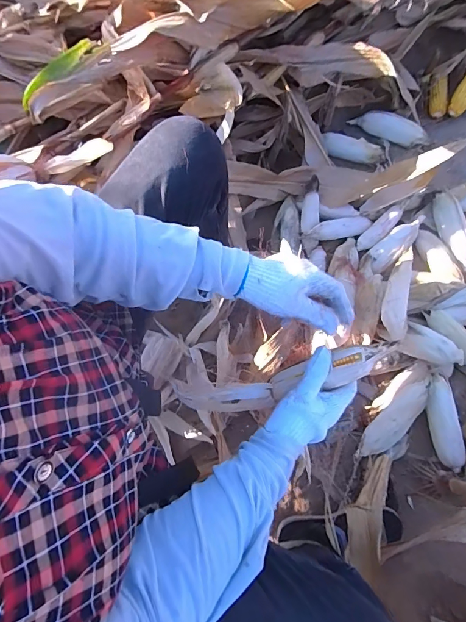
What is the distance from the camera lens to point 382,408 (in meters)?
0.84

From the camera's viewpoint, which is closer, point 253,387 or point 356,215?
point 253,387

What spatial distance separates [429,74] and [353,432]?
3.371 ft

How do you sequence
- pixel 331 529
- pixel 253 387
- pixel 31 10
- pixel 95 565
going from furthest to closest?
pixel 31 10, pixel 331 529, pixel 253 387, pixel 95 565

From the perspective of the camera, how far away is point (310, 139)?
996 mm

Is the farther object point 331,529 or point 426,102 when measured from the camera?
point 426,102

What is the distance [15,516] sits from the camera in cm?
22.5

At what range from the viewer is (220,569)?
34.9 centimetres

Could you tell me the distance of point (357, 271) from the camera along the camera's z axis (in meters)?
0.90

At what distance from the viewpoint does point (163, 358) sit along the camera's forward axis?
2.671 feet

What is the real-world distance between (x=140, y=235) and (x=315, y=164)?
0.74 metres

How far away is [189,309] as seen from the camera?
3.180 feet

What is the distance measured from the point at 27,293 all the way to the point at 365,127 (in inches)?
44.17

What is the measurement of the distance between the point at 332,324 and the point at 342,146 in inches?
32.06

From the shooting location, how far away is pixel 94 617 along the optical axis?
0.25 m

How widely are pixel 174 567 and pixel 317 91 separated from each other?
1.08 m

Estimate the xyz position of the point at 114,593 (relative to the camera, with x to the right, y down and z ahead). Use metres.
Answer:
(-0.085, 0.204, 0.272)

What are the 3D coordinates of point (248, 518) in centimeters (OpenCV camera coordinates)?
(1.6, 21.4, 38.5)

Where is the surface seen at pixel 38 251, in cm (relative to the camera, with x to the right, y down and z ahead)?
(-17.2, -5.3, 33.3)

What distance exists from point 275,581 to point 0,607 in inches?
9.92

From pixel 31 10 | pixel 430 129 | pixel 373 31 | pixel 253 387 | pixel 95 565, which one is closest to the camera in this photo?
pixel 95 565

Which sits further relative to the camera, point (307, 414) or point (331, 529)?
point (331, 529)

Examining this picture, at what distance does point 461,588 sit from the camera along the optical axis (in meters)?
0.68
